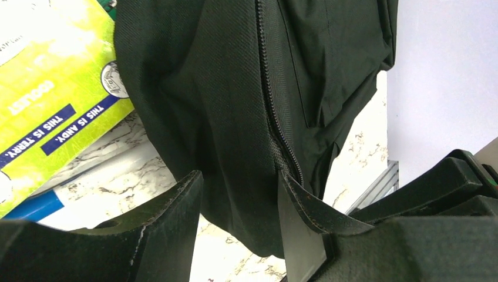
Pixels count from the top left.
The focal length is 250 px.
Along the gripper's pointing direction, the zipper at (275,126) lies ahead of the fingertips by 0.8 centimeters.
Measured left/right from the fingertips, the zipper at (275,126) sits 2.0 centimeters right.
Projected onto the approach axis, the distance from the fingertips to the bag at (248,73) comes to 1.8 centimeters.
